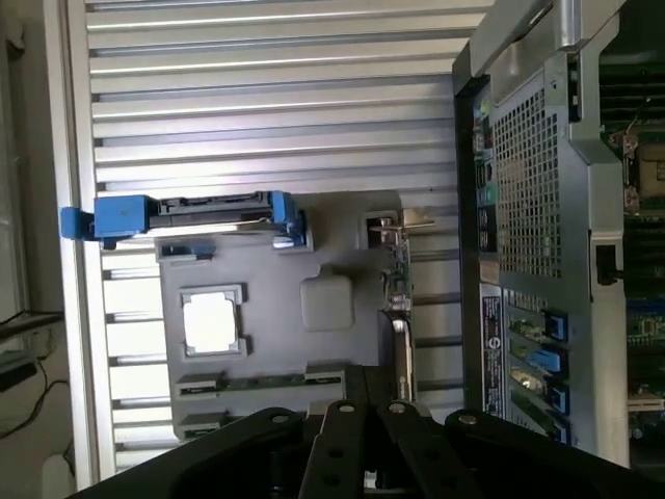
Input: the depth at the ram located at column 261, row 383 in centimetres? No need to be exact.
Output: Measured from the camera, the ram located at column 261, row 383 is 36cm away.
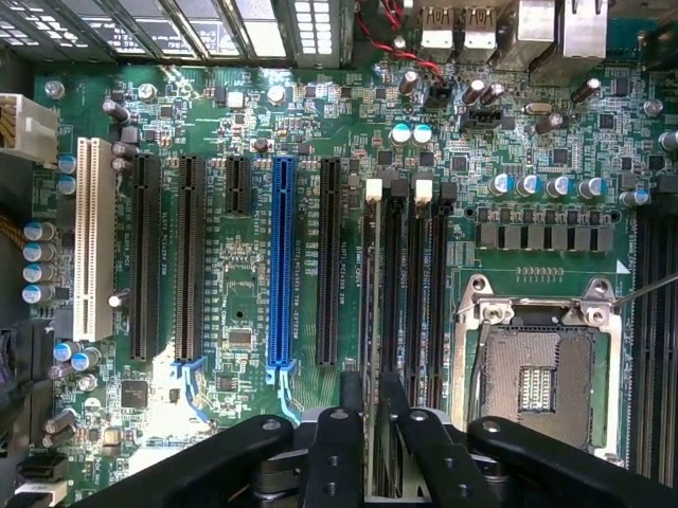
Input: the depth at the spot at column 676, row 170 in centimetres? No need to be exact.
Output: Measured from the camera, the spot at column 676, row 170 is 19cm away.
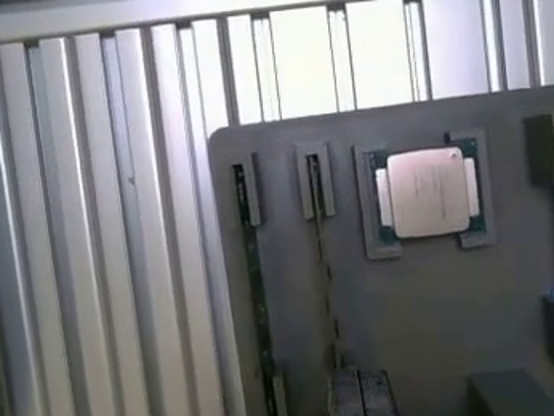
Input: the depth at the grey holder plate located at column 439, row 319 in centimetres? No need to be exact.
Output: Measured from the camera, the grey holder plate located at column 439, row 319 is 32cm away.
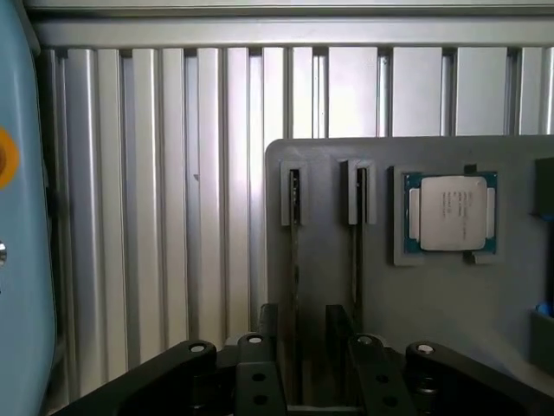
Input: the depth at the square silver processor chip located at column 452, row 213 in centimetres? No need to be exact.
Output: Measured from the camera, the square silver processor chip located at column 452, row 213 is 19cm away.
